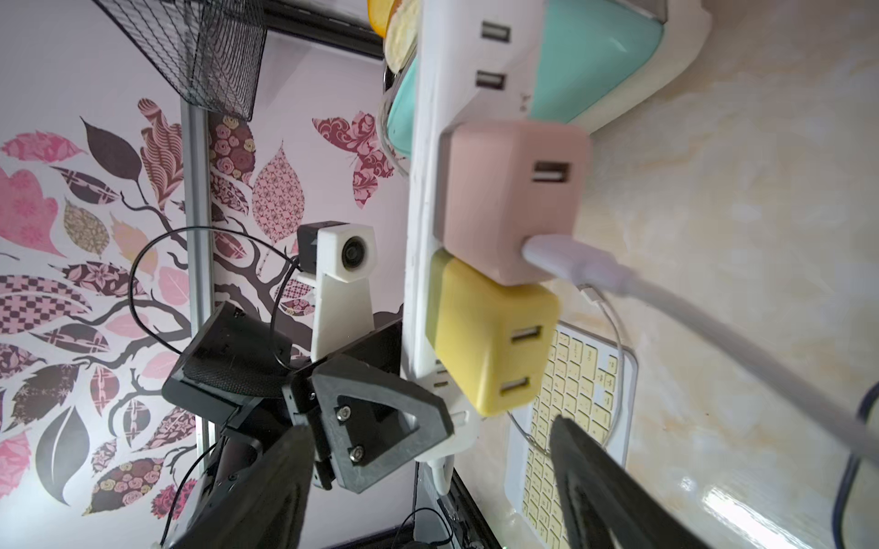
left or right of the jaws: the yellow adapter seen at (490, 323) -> It's right for the yellow adapter seen at (490, 323).
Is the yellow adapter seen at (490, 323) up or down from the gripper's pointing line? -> Move up.
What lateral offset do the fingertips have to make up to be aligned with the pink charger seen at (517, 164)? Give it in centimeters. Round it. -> It's 2 cm right.
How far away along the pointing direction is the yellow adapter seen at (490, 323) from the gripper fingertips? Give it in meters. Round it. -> I'd say 0.01 m.
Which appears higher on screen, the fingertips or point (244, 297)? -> Point (244, 297) is higher in the shot.
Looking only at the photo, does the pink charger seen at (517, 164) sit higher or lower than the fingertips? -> In the photo, the pink charger seen at (517, 164) appears higher than the fingertips.
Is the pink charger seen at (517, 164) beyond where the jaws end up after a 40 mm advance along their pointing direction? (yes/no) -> no
